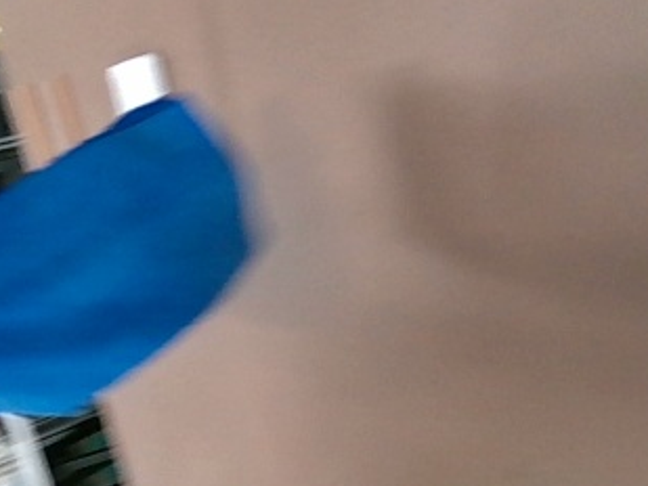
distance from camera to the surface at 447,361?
63.5 cm
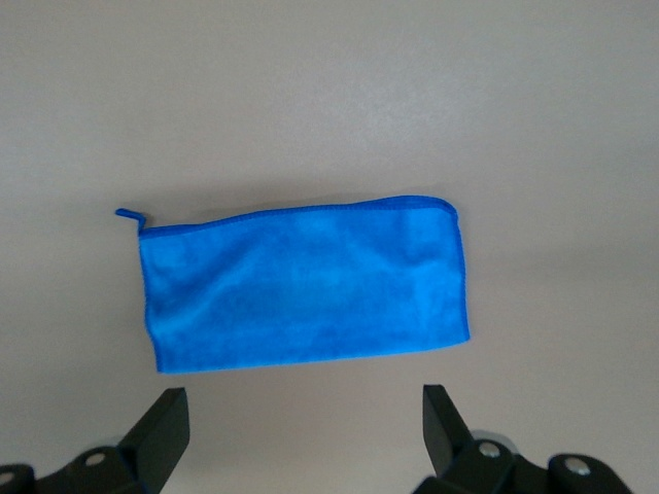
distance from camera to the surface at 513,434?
40.3 cm
